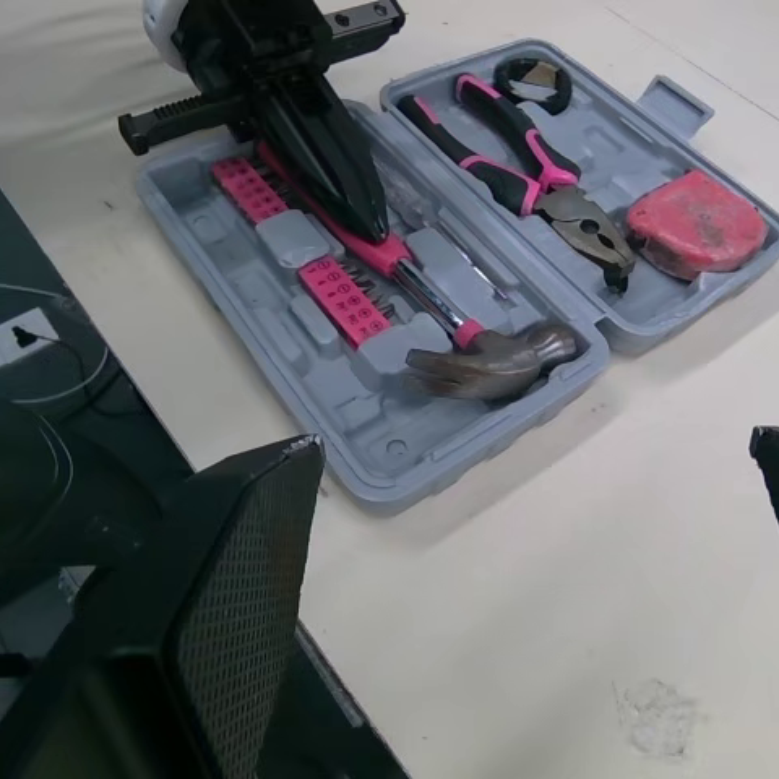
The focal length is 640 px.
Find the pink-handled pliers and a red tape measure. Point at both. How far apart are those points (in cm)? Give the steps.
Pink-handled pliers: pixel (560, 172), depth ≈ 31.3 cm
Red tape measure: pixel (693, 223), depth ≈ 30.4 cm
Difference in the image plane ≈ 6.8 cm
Depth difference = 31.3 - 30.4 = 0.9 cm
Straight-line distance = √(difference in the image plane² + depth difference²) = √(6.8² + 0.9²) = 6.9 cm
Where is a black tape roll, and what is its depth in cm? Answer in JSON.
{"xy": [528, 73], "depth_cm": 37.9}
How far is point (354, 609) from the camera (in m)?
0.211
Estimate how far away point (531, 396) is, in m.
0.244
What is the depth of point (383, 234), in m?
0.271
